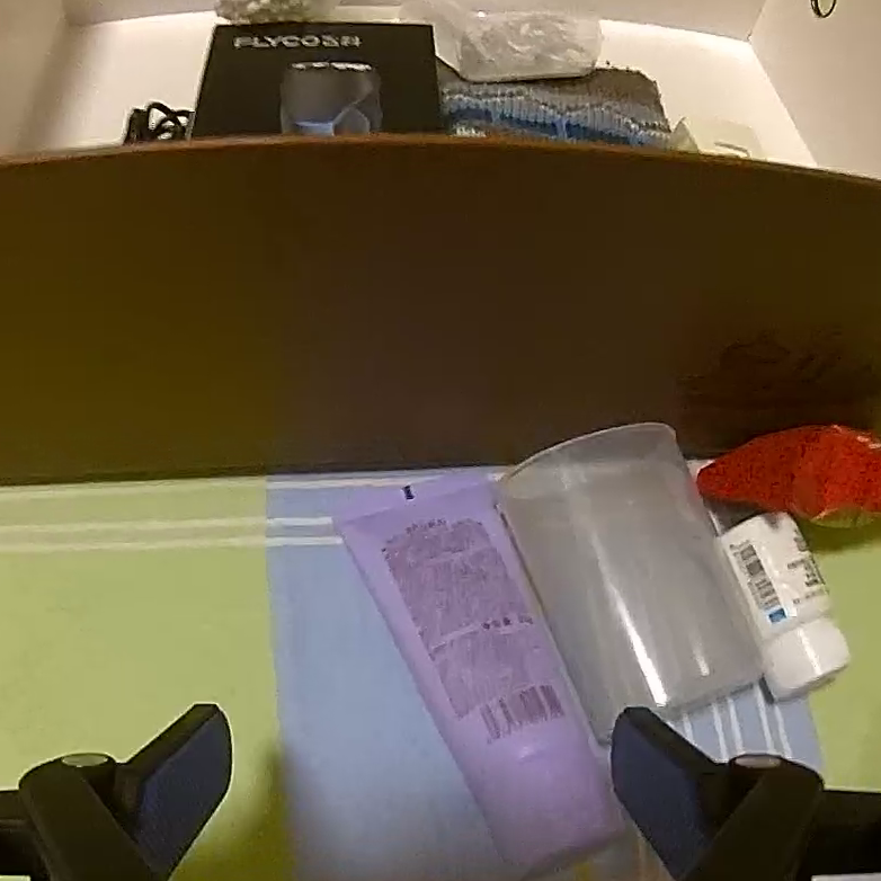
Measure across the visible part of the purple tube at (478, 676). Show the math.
Physical size ≈ 3.3 cm
Edges: (425, 703), (551, 640)
Size in pixels = √((551 - 425)² + (703 - 640)²) = 141 px
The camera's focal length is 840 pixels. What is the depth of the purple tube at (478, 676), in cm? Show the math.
Depth = focal length · physical size / size in pixels = 840 · 3.3 / 141 = 19.7 cm
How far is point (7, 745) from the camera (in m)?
0.189
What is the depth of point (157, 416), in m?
0.197
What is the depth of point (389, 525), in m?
0.224
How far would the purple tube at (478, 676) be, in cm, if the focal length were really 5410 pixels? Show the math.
Depth = focal length · physical size / size in pixels = 5410 · 3.3 / 141 = 126.6 cm
